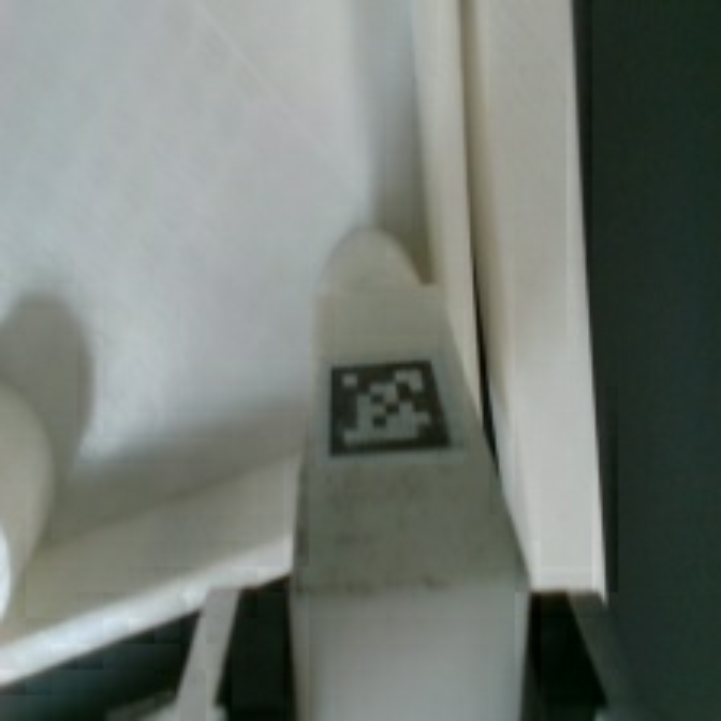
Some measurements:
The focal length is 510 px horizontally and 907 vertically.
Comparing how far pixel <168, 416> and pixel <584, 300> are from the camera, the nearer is pixel <584, 300>.
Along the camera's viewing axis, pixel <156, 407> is 15 cm out.
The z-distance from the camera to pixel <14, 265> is 14 cm.
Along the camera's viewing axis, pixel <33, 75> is 13 cm out.
